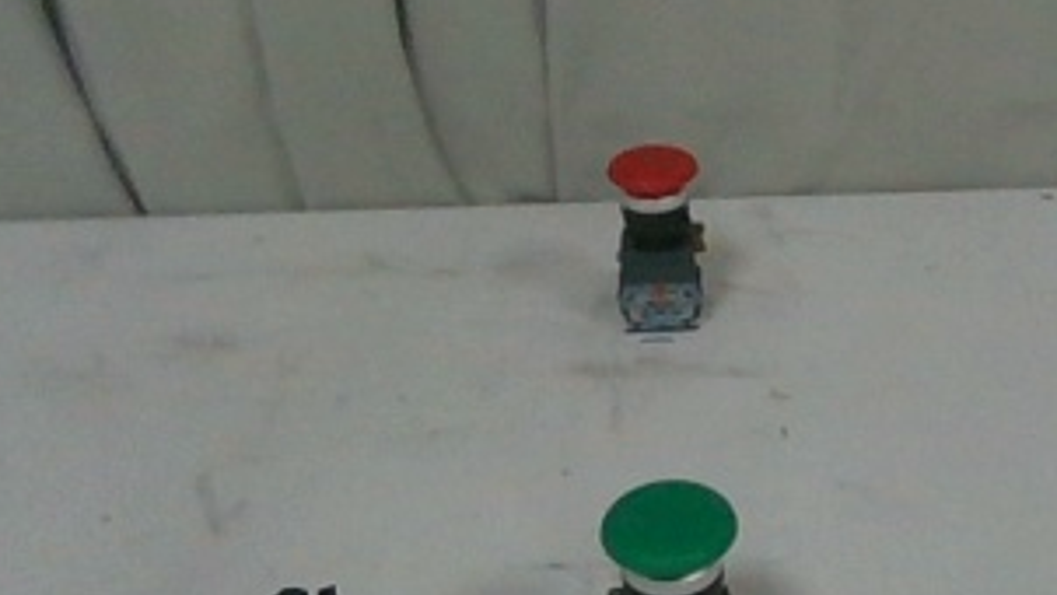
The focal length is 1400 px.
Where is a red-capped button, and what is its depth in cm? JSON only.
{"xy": [652, 169], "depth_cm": 57.9}
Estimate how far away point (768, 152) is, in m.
0.697
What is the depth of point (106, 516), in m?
0.516
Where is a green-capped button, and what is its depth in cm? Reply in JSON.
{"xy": [670, 530], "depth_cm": 38.5}
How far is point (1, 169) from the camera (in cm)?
69.1
